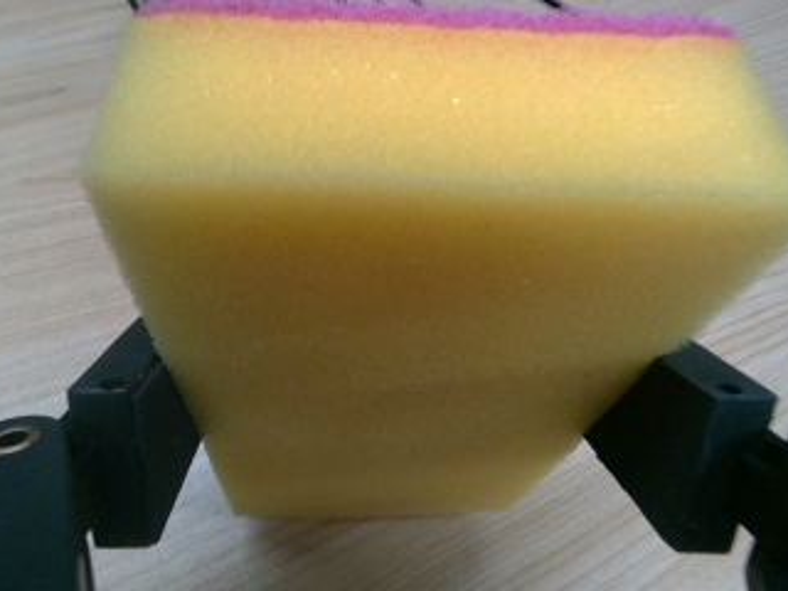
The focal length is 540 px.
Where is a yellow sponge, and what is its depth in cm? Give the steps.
Pixel: (444, 259)
Edges: (116, 258), (769, 258)
Size in the image = 769 - 116 = 653 px
Physical size ≈ 5.9 cm
Depth = focal length × physical size / size in the image = 540 × 5.9 / 653 = 4.9 cm
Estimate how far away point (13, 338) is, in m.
0.17
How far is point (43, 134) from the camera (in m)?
0.23
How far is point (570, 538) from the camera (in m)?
0.14
